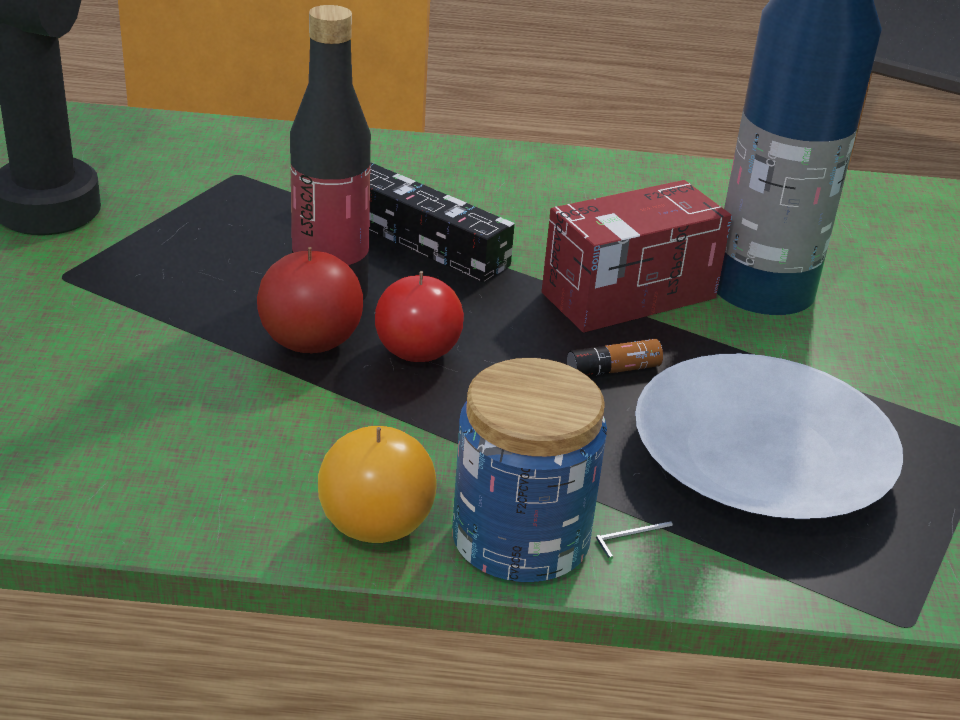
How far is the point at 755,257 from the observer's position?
1.058 meters

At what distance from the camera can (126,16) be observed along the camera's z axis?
2134mm

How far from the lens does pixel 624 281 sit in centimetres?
103.2

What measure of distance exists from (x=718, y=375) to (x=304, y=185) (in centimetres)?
33.7

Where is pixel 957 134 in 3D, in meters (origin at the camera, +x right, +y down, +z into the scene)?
(1.140, -0.538, 3.173)

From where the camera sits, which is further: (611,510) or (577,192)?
(577,192)

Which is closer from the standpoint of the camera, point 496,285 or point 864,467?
point 864,467

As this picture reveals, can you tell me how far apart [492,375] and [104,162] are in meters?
0.591

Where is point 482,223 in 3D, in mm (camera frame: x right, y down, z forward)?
(2, -112, 1090)

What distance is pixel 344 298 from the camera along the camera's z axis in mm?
961

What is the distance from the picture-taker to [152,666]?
167.5 centimetres

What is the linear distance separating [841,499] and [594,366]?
0.206 metres

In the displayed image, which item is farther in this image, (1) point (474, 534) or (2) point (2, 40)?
(2) point (2, 40)

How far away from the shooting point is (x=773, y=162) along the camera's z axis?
39.81 inches

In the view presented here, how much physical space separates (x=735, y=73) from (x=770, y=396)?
101.42 inches

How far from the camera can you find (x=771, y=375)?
0.979 metres

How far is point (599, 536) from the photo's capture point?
0.845 m
